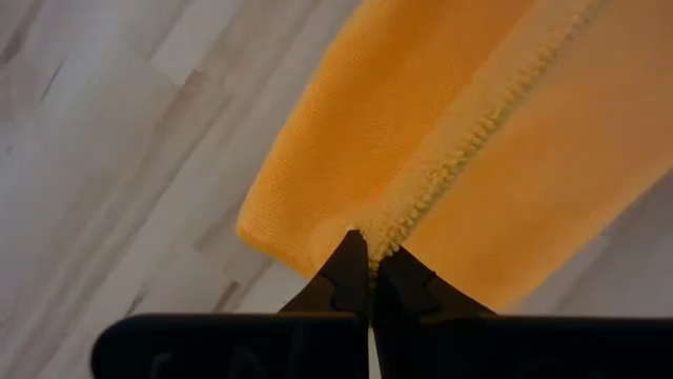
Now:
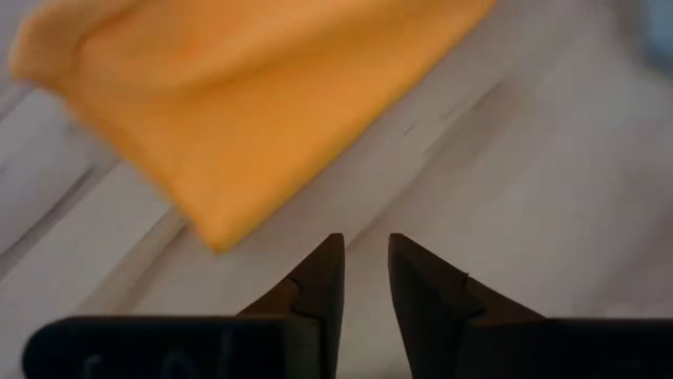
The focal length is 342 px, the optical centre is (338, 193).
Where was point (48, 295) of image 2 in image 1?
out of view
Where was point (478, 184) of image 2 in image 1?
out of view
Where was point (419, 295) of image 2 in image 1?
on the gripper
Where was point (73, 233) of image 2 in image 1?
hidden
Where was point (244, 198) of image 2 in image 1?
hidden
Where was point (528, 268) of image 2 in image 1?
out of view
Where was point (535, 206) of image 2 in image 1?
out of view
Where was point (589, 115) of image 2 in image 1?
out of view
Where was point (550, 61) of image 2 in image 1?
out of view
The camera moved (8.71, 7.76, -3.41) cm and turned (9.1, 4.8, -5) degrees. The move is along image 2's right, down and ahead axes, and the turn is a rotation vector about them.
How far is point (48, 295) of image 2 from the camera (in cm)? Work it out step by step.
In image 1: out of view, so can't triangulate
Depth by eye ≈ 20.2 cm
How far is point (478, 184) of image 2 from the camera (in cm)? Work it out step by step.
In image 1: out of view, so can't triangulate
Depth by eye ≈ 20.4 cm
